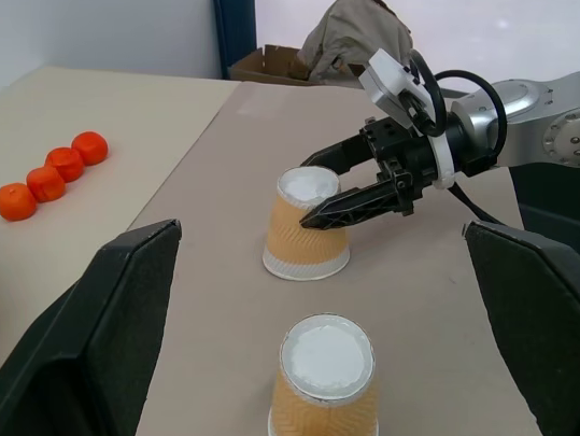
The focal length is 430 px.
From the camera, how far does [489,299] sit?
9.4cm

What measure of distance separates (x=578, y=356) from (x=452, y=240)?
1.184 feet

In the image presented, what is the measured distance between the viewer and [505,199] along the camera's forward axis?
45.1 centimetres

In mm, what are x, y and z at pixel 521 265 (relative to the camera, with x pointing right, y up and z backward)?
(44, -9, -81)

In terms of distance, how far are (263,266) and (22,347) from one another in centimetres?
33.2

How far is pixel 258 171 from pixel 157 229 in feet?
1.38

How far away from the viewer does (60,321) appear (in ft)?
0.21

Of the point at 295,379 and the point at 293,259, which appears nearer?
the point at 295,379

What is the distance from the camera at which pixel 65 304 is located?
0.07 metres

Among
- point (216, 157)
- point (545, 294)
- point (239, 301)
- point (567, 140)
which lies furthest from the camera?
point (216, 157)

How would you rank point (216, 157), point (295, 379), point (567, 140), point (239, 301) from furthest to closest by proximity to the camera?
point (216, 157), point (239, 301), point (567, 140), point (295, 379)

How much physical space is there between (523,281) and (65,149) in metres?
0.52

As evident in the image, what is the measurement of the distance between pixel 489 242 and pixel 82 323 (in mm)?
80

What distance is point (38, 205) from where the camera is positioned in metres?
0.47

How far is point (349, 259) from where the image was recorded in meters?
0.39

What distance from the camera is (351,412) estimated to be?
22.3cm

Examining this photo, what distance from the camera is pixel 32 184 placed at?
454 mm

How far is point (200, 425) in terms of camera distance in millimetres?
284

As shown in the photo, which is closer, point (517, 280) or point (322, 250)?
point (517, 280)

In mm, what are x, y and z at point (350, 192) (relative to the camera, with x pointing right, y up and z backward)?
(46, 20, -331)

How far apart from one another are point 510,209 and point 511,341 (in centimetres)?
39.9

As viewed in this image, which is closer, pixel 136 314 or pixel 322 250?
pixel 136 314

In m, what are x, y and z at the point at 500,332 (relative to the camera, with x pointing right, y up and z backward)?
(0.044, -0.024, -0.089)
